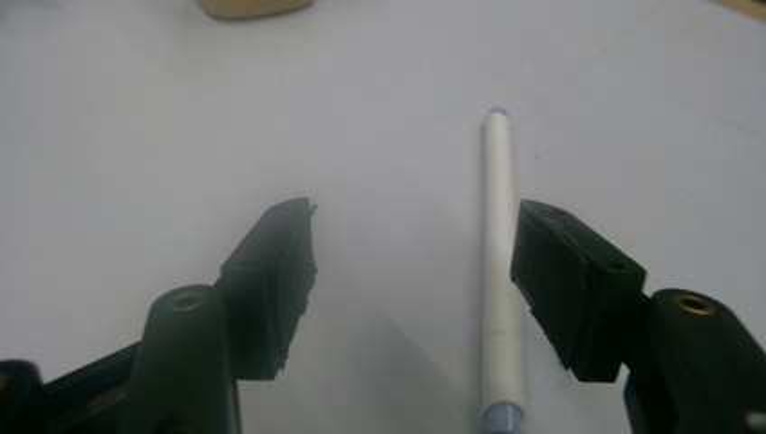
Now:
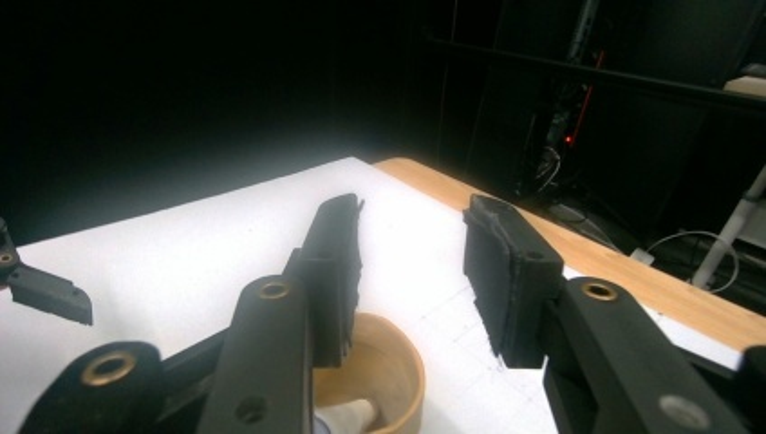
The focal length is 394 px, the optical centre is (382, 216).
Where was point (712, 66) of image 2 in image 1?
out of view
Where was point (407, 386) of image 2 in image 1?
out of view
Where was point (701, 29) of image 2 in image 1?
out of view
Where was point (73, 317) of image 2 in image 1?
out of view
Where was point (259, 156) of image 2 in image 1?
out of view
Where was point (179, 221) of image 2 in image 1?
out of view
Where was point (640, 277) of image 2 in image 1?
out of view
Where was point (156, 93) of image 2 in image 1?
out of view
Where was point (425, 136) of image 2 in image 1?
out of view
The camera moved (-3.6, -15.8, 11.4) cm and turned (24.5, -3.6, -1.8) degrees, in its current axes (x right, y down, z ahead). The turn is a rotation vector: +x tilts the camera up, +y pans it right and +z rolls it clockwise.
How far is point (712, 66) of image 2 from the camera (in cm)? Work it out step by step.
In image 1: out of view, so can't triangulate
Depth ≈ 122.1 cm
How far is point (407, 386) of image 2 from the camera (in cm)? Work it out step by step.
In image 1: out of view, so can't triangulate
Depth ≈ 17.4 cm
